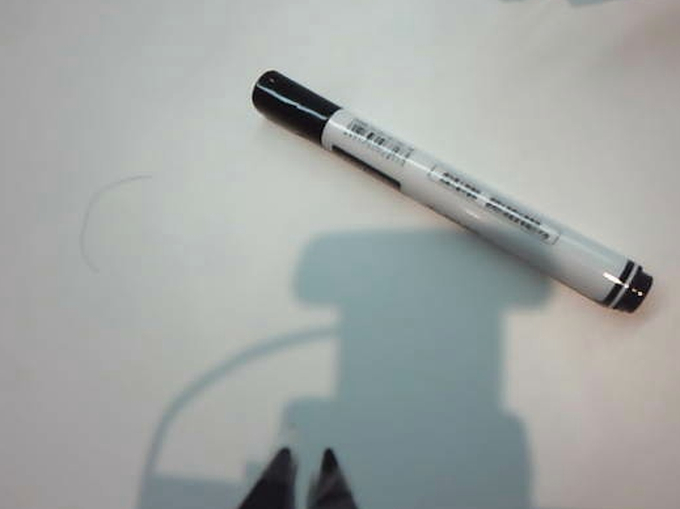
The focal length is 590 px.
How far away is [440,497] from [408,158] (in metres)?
0.109

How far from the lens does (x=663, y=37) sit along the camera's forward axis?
7.11 inches

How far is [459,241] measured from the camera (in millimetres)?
196

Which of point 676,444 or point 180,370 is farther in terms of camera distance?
point 180,370

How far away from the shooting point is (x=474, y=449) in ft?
0.625

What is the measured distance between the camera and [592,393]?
0.594 ft

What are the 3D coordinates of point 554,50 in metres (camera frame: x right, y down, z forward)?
(0.070, -0.067, 0.190)

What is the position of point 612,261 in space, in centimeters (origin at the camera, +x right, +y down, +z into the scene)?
(7.9, 0.2, 17.0)

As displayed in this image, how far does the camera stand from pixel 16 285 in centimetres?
24.9

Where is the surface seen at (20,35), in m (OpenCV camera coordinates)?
(-0.136, -0.093, 0.257)

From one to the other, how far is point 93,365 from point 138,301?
0.031m

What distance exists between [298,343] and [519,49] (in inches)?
4.93

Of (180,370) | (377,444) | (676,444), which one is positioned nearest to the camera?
(676,444)

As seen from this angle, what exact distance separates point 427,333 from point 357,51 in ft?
0.336

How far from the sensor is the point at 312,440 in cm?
20.7

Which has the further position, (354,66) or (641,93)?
(354,66)

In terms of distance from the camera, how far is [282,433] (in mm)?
210

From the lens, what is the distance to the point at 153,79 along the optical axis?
0.236m

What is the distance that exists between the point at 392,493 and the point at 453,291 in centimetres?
6.9

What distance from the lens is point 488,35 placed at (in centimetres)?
19.7

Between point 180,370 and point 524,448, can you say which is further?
point 180,370

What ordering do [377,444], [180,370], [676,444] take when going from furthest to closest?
1. [180,370]
2. [377,444]
3. [676,444]

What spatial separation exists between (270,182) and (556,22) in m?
0.111
